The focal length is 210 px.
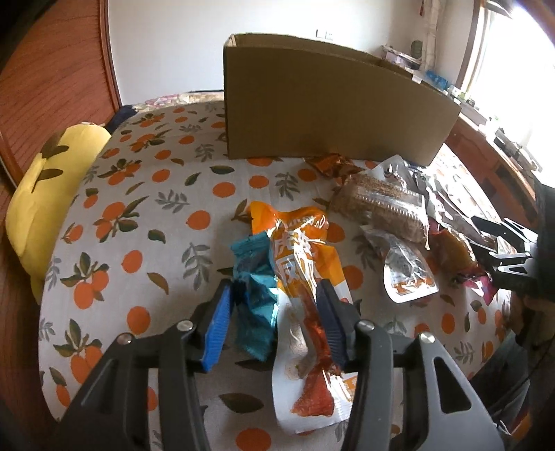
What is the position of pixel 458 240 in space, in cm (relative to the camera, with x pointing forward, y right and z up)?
(14.4, 16.8, -1.0)

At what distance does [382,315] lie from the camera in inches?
5.32

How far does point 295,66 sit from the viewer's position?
137 millimetres

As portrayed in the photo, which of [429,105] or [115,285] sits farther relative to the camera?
[429,105]

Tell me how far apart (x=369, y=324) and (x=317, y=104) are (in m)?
0.18

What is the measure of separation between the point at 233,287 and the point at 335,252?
7.5 centimetres

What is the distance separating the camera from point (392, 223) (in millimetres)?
160

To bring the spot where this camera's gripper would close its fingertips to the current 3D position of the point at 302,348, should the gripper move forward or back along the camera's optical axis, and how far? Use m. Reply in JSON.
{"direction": "back", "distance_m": 0.024}

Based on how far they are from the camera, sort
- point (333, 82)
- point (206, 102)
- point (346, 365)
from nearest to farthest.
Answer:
point (346, 365), point (333, 82), point (206, 102)

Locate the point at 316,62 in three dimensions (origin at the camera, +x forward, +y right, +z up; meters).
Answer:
(0.135, 0.033, 0.140)

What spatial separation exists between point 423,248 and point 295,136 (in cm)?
17.3

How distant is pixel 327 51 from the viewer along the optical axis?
283mm

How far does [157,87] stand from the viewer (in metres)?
1.37

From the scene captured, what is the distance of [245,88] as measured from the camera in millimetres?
150

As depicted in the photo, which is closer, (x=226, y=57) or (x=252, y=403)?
(x=252, y=403)

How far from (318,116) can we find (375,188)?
0.09 metres

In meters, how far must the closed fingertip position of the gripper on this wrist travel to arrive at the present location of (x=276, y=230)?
0.04

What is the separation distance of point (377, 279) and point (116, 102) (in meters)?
1.21

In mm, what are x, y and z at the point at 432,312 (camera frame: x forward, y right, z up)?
(136, 134, -71)

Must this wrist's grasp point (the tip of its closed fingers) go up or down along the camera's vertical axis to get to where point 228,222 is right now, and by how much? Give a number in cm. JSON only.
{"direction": "up", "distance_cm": 4.1}

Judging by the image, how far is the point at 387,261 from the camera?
14.4 centimetres

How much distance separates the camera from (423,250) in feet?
0.57

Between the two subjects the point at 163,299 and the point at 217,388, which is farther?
the point at 163,299

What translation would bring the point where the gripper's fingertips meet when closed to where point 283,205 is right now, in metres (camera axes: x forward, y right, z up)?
(0.055, 0.006, 0.056)

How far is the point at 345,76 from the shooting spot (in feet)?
0.48

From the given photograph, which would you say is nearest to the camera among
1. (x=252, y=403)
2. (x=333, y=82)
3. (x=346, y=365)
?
(x=346, y=365)

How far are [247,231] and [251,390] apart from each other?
116mm
